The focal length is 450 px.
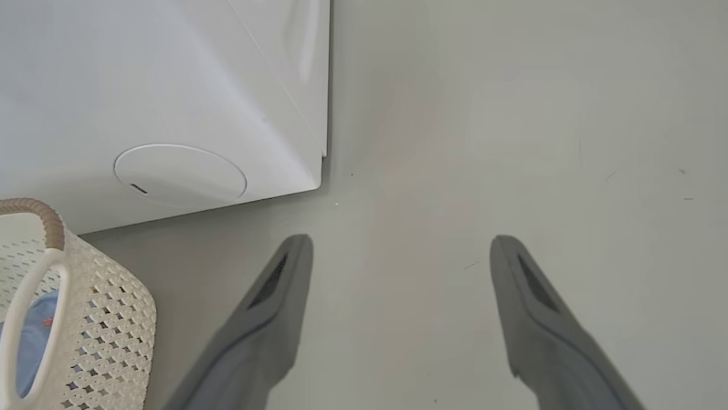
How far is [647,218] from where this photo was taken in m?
0.331

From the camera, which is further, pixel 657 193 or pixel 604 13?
pixel 604 13

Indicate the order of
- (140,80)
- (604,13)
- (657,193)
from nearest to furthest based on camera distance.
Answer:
(140,80)
(657,193)
(604,13)

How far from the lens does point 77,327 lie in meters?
0.327

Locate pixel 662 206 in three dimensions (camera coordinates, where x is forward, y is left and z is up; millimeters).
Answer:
(332, -230, -2)

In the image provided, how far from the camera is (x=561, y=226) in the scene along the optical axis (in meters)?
0.349

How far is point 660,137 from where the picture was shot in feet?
1.165

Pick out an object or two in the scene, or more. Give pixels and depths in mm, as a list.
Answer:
- washing machine [75,30]: 247 mm
- round filter cap [178,173]: 388 mm

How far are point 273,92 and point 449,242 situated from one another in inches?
7.36

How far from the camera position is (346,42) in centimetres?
51.6

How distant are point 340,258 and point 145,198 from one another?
0.626 feet

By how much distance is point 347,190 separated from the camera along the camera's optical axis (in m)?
0.426

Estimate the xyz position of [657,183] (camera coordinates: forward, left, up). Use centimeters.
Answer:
(34.1, -23.2, 1.6)

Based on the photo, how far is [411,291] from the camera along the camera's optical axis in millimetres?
364

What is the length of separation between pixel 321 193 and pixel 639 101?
30.0 centimetres

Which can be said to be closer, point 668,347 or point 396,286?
point 668,347

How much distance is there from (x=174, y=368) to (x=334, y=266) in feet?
0.534

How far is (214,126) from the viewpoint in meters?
0.331
